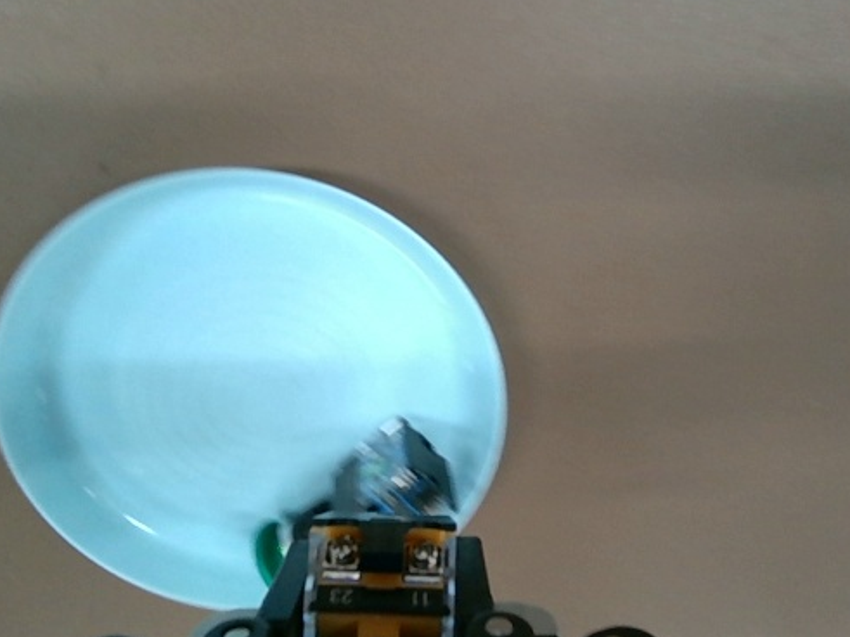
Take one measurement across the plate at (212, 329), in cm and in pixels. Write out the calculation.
Physical span ≈ 18.0 cm
Edges: (10, 466), (466, 287)
Span in the image = √((466 - 10)² + (466 - 287)²) = 490 px
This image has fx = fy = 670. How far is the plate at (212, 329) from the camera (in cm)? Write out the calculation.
Depth = focal length · physical span / span in the image = 670 · 18.0 / 490 = 24.6 cm
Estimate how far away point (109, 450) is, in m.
0.26
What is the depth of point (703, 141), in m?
0.24
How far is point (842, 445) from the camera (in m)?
0.29
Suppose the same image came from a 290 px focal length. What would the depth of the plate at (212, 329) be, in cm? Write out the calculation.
Depth = focal length · physical span / span in the image = 290 · 18.0 / 490 = 10.7 cm
